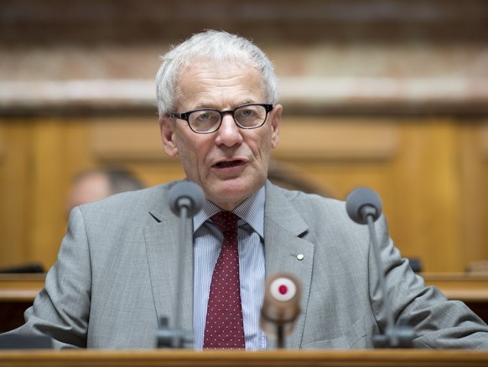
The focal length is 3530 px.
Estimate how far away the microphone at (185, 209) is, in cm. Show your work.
Opposite edges: (187, 180), (172, 348)
True span across the view ≈ 20.2 cm
Span in the image = √((187 - 172)² + (348 - 180)²) = 169 px
Distance = focal length × true span / span in the image = 3530 × 20.2 / 169 = 421.9 cm
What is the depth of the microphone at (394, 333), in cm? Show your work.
Opposite edges: (363, 187), (395, 348)
True span across the view ≈ 19.7 cm
Span in the image = √((395 - 363)² + (348 - 187)²) = 164 px
Distance = focal length × true span / span in the image = 3530 × 19.7 / 164 = 424.0 cm
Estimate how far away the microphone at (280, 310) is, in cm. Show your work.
Opposite edges: (289, 273), (277, 348)
True span across the view ≈ 8.8 cm
Span in the image = √((289 - 277)² + (348 - 273)²) = 76 px
Distance = focal length × true span / span in the image = 3530 × 8.8 / 76 = 408.7 cm
